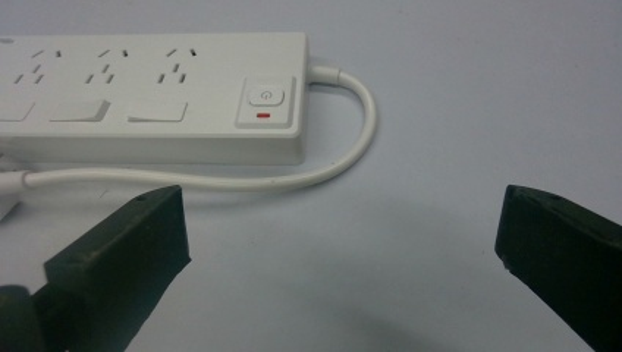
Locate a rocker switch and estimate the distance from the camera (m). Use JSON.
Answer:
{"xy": [266, 103], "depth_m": 0.167}

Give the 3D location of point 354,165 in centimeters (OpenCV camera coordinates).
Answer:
(2.4, -0.6, 17.7)

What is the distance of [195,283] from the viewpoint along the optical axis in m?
0.146

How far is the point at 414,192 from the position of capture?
0.166 m

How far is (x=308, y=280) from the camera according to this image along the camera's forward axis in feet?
0.474

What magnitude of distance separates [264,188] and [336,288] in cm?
5.9

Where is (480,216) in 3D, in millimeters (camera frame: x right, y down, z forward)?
(84, 20, 158)

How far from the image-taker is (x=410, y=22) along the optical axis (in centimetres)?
24.4

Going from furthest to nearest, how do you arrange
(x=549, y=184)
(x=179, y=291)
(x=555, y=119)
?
(x=555, y=119)
(x=549, y=184)
(x=179, y=291)

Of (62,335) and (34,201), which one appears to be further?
(34,201)

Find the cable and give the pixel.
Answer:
[351, 159]

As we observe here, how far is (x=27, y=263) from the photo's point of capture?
15.4cm

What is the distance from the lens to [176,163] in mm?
182

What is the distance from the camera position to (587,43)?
0.223 m

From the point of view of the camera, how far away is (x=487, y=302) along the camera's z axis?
0.447 ft

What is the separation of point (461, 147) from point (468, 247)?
59mm

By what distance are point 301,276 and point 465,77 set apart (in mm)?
167

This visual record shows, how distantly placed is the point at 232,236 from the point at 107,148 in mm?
86

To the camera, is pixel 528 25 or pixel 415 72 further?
pixel 528 25
